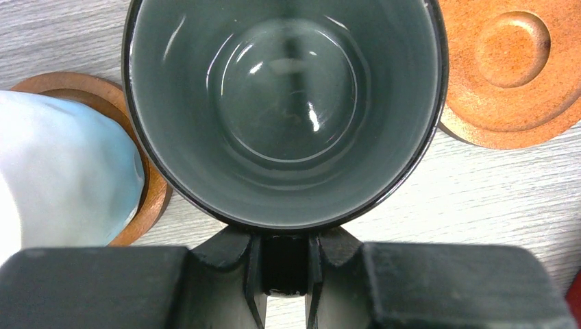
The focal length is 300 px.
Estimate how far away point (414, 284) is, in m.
0.031
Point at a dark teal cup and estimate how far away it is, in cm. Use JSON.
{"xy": [285, 90], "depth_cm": 12.7}
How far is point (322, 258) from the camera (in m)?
0.074
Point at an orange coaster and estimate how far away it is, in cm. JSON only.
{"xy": [83, 88], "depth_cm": 16.2}
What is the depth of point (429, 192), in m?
0.183
